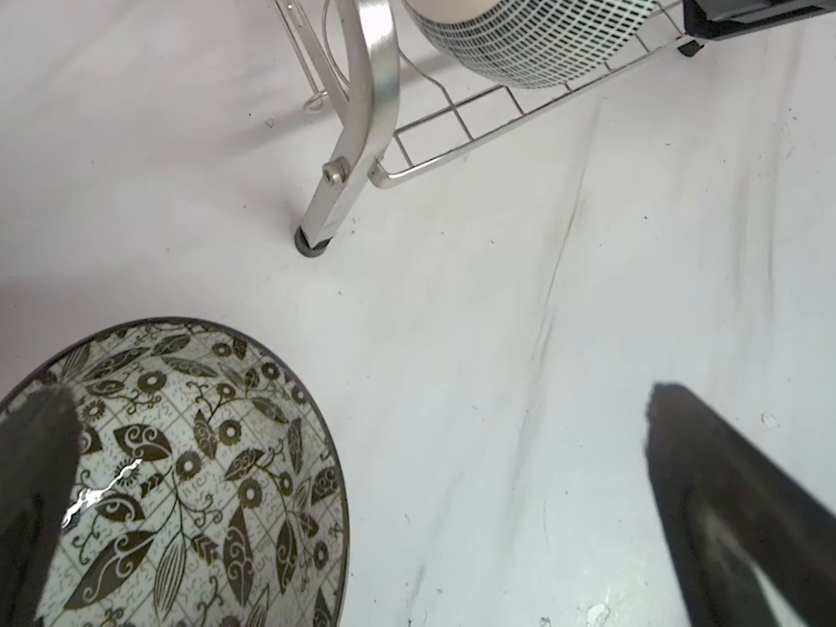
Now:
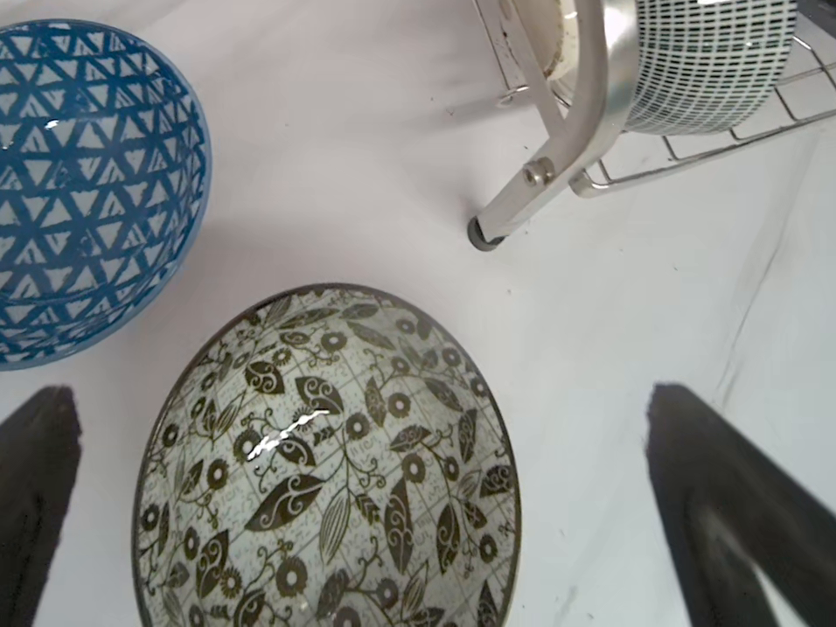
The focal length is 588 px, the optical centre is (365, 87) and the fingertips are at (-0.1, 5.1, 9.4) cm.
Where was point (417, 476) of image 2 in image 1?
[254, 500]
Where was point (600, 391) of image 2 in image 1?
[432, 368]
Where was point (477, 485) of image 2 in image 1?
[309, 494]
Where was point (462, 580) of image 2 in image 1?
[299, 594]
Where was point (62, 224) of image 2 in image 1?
out of view
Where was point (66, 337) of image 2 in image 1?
out of view
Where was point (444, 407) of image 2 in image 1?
[273, 423]
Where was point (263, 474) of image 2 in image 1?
[84, 543]
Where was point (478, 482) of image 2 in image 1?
[309, 490]
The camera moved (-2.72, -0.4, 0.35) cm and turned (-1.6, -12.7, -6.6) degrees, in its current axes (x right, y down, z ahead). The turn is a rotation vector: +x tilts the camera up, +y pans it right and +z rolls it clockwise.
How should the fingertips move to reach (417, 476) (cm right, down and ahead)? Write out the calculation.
Match in image 1: (254, 500)
Lens distortion: small
Corrected for the turn = (254, 500) rotated by (1.6, 12.7, 6.6) degrees = (343, 459)
Parallax in x = 343 - 417 = -74 px
Pixels from centre = 343 - 365 = -22 px
Depth = (focal length * move right - pixels from centre * move ahead) / parallax = (588 * (-2.72) - (-22) * 0.35) / (-74) = (-1599.36 - (-7.7)) / (-74) = -1591.66 / (-74) = 21.5 cm
Right of the camera ≈ 1.9 cm
Down from the camera ≈ 13.3 cm
From the fingertips = (right, down, depth) - fingertips = (1.9, 13.3, 21.5) - (-0.1, 5.1, 9.4) = (2.0, 8.2, 12.1) cm
Would closing now pinch that exact spot? no
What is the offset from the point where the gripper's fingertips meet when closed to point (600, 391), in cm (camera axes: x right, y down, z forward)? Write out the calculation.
Match in image 1: (432, 368)
Lens distortion: small
Corrected for the turn = (432, 368) rotated by (1.6, 12.7, 6.6) degrees = (534, 374)
Parallax in x = 534 - 600 = -66 px
Pixels from centre = 534 - 365 = 169 px
Depth = (focal length * move right - pixels from centre * move ahead) / parallax = (588 * (-2.72) - 169 * 0.35) / (-66) = (-1599.36 - 59.15) / (-66) = -1658.51 / (-66) = 25.1 cm
Right of the camera ≈ 10.1 cm
Down from the camera ≈ 12.2 cm
From the fingertips = (right, down, depth) - fingertips = (10.1, 12.2, 25.1) - (-0.1, 5.1, 9.4) = (10.2, 7.1, 15.7) cm
Would closing now pinch that exact spot? no
